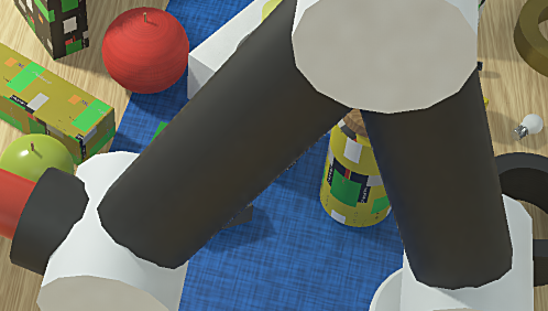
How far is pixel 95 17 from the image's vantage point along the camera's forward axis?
3.616ft

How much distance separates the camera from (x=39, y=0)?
1.017 meters

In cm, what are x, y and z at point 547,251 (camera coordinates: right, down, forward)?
(22.7, 8.0, 90.9)

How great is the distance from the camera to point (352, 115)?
862mm

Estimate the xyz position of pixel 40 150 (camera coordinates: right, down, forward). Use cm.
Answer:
(-20.0, -0.4, 91.5)

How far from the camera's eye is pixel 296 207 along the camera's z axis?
972mm

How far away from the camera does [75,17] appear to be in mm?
1033

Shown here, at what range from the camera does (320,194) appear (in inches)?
38.18

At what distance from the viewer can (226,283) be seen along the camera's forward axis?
917 mm

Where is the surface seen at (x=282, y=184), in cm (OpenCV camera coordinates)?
(0.7, 2.7, 98.7)

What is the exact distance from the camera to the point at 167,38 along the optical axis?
992 mm

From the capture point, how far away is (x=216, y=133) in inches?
25.47
